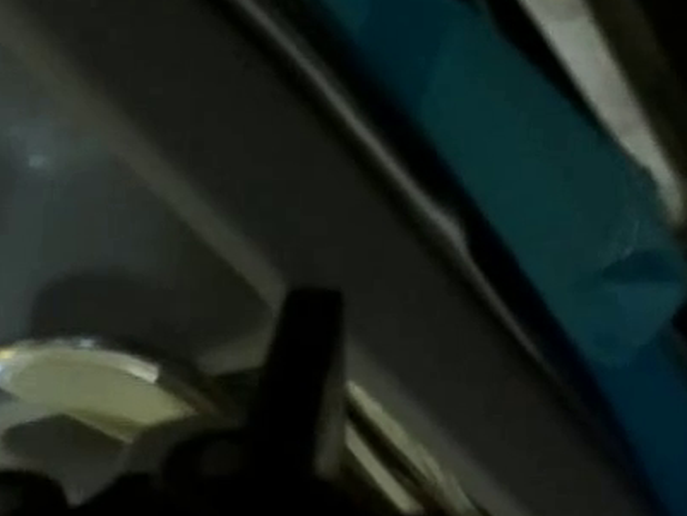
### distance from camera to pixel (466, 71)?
Looks like 14.4 centimetres.

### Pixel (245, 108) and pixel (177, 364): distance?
That's roughly 3.8 centimetres.

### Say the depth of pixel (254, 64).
I'd say 15.0 centimetres.

